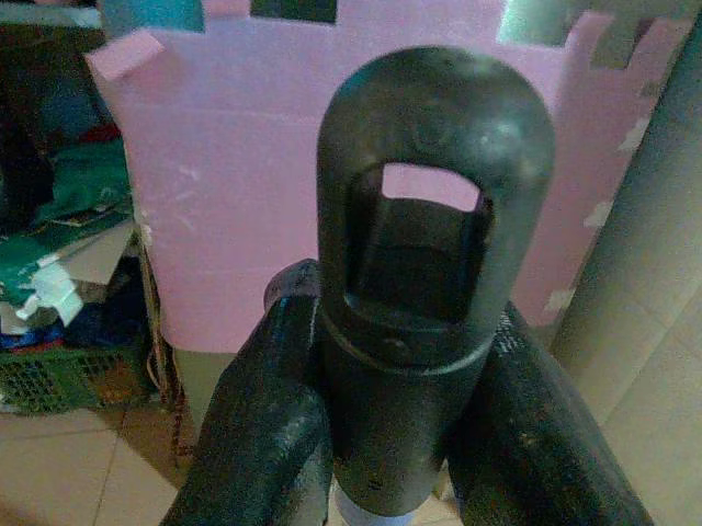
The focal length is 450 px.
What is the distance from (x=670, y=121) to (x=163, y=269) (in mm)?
629

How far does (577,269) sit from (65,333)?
841mm

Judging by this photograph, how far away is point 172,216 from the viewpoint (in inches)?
17.26

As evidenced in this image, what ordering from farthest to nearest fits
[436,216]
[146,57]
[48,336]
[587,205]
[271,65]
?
[48,336]
[587,205]
[271,65]
[146,57]
[436,216]

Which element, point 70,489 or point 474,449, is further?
point 70,489

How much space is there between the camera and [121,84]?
36.5 centimetres

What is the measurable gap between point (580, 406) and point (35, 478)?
103.7 cm

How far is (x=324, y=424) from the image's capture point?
0.196 feet

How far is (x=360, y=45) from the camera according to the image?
37.7 cm

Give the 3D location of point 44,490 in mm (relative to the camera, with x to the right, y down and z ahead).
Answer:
(-551, 404, 797)

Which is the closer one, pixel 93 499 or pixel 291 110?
pixel 291 110

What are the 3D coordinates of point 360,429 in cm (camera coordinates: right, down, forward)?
(0.1, 2.5, 6.7)

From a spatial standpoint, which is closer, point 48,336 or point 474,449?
point 474,449

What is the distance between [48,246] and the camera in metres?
0.66

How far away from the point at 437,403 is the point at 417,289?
0.02m

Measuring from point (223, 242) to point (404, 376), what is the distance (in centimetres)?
43.0

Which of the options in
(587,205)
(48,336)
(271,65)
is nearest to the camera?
(271,65)

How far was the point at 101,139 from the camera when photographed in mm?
878

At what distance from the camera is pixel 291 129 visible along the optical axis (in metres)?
0.41

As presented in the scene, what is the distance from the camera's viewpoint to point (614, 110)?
45.7 cm

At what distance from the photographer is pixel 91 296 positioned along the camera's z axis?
713 millimetres

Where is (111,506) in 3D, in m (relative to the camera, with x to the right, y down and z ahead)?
(-0.425, 0.428, 0.783)

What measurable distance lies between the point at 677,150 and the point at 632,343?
0.26m
